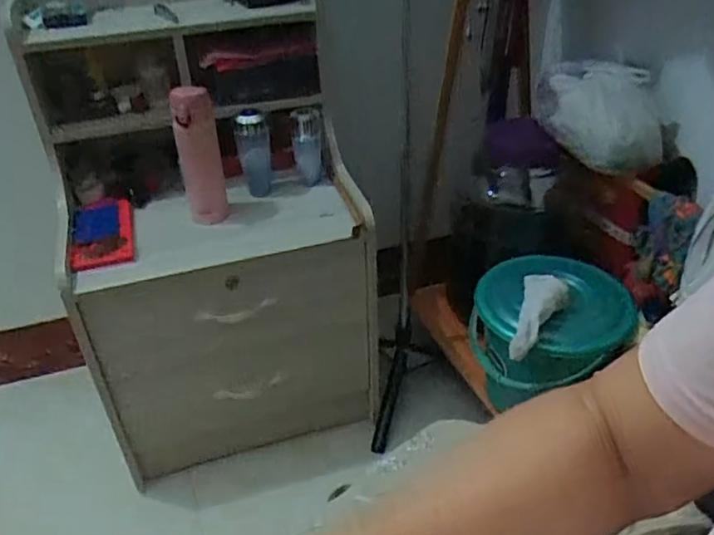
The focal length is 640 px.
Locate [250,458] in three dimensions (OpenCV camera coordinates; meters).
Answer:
(-0.214, 0.384, 1.288)

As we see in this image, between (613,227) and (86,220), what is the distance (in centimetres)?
100.1

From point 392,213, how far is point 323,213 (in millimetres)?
389

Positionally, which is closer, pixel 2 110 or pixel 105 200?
pixel 2 110

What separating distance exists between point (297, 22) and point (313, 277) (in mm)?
434

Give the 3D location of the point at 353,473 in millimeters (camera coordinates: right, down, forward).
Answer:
(-7, 414, 1284)

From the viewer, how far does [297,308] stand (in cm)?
110.7

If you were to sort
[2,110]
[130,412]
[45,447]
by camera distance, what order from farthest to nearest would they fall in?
[45,447] → [130,412] → [2,110]

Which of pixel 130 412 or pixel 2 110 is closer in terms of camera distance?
pixel 2 110

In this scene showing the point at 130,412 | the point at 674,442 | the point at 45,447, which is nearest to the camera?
the point at 674,442

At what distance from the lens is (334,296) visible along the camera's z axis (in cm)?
111.9

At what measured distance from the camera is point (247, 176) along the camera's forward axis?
1.192m

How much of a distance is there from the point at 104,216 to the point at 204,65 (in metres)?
0.345

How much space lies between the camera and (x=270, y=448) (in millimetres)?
1304

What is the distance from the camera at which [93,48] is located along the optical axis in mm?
981

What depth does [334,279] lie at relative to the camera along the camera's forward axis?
3.578 feet

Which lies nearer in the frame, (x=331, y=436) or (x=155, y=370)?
(x=155, y=370)

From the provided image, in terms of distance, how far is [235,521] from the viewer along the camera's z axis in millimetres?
1167

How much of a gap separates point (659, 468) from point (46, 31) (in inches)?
42.81

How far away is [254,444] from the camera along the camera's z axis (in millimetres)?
1289

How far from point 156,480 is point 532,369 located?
739mm

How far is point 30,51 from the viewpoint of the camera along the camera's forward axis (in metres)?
0.962

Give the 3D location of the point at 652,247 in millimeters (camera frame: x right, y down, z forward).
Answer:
(484, -33, 1051)
